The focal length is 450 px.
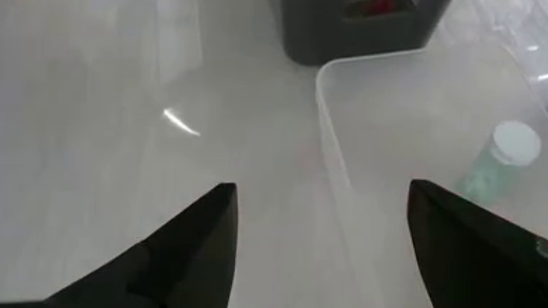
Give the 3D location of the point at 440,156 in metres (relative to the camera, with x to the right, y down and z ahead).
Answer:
(0.114, 0.002, 0.309)

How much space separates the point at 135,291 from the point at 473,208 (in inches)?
2.48

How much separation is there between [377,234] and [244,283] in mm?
86

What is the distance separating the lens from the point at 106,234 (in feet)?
0.94

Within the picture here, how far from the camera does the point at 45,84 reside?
0.35m

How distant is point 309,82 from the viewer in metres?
0.34

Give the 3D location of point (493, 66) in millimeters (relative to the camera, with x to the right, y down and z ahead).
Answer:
(147, -59, 297)

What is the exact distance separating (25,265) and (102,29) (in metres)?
0.20

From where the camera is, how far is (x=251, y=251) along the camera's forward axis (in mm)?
279

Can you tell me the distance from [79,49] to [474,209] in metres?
0.35

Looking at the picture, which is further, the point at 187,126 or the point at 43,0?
the point at 43,0

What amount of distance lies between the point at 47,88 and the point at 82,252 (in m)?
0.14

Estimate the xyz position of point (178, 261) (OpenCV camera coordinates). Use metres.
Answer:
(-0.015, 0.016, 0.071)

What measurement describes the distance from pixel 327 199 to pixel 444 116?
0.360 feet

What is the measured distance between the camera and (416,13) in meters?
0.31

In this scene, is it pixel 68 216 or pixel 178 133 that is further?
pixel 178 133

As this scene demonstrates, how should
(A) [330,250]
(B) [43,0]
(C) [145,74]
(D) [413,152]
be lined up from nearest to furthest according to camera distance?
(A) [330,250] < (D) [413,152] < (C) [145,74] < (B) [43,0]

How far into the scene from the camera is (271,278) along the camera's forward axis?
0.27 m

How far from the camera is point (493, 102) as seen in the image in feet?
1.08

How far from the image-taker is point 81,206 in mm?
295

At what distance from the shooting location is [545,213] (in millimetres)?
287

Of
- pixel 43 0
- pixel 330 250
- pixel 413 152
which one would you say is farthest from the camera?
pixel 43 0

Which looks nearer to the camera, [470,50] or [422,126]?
[470,50]
